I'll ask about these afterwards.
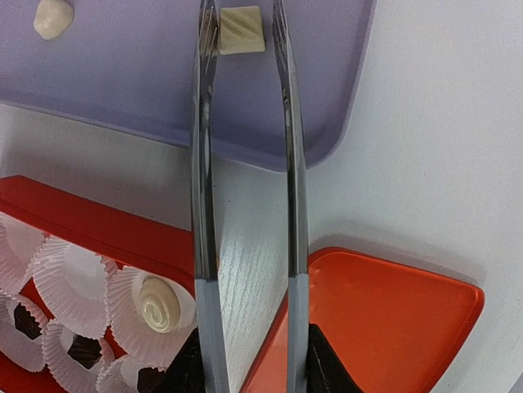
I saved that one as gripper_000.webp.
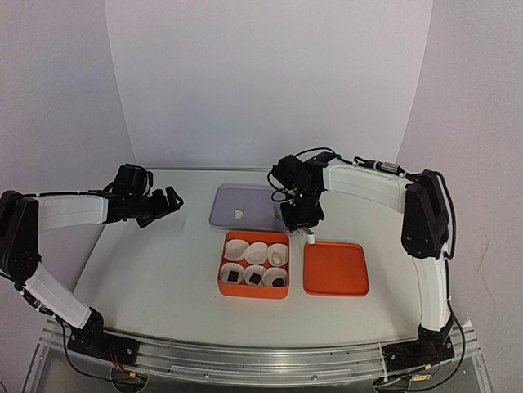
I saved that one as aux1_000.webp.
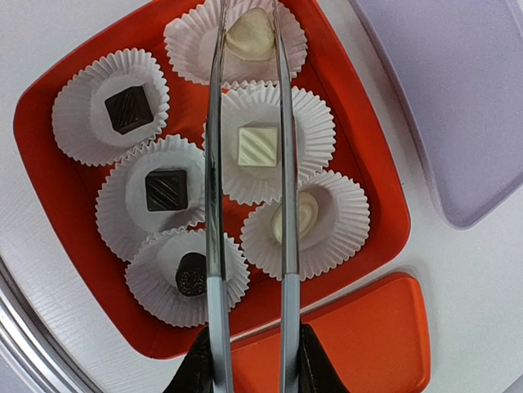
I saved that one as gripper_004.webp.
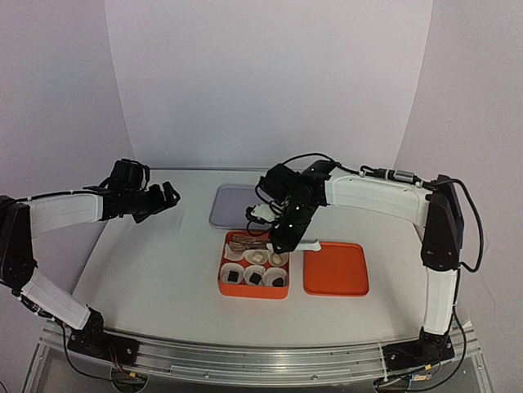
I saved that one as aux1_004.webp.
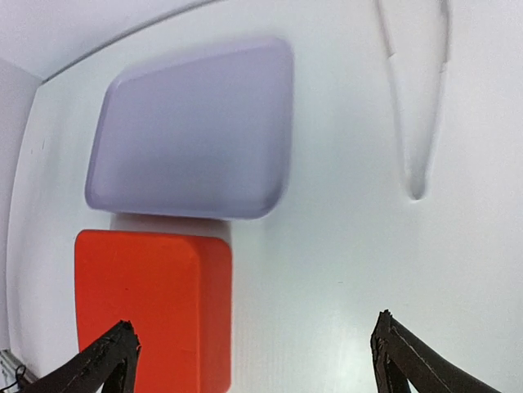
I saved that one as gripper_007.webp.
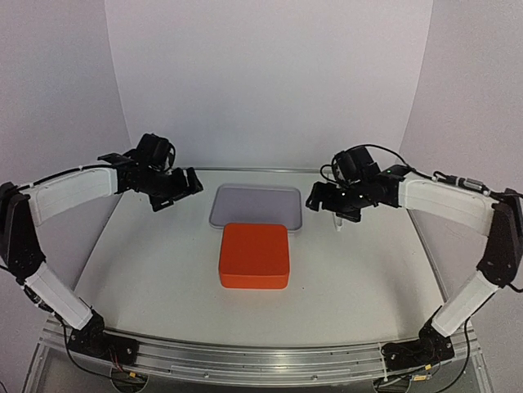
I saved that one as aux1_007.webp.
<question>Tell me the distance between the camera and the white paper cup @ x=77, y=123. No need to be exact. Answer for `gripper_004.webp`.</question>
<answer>Maybe 16 centimeters.</answer>
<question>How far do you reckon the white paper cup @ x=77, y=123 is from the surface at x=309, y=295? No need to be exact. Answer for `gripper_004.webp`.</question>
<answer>19 centimeters or so.</answer>
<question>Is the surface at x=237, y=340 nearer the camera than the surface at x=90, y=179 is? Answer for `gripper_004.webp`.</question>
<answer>No.</answer>
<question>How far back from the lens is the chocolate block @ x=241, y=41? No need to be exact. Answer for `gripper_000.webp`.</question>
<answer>Somewhere near 14 centimeters.</answer>
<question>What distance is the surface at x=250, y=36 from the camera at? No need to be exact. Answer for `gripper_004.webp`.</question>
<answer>14 centimeters, roughly.</answer>
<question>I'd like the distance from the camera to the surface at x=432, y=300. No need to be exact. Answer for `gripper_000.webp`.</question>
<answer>Its depth is about 19 centimeters.</answer>
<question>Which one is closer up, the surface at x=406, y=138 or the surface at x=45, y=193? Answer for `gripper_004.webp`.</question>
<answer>Looks like the surface at x=45, y=193.</answer>
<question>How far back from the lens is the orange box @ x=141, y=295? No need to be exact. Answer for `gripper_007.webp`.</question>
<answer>Roughly 24 centimeters from the viewpoint.</answer>
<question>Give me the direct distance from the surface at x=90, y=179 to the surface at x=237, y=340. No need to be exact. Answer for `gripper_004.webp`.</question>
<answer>About 17 centimeters, straight-line.</answer>
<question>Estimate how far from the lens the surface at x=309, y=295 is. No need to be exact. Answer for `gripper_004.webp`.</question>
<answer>It's roughly 15 centimeters from the lens.</answer>
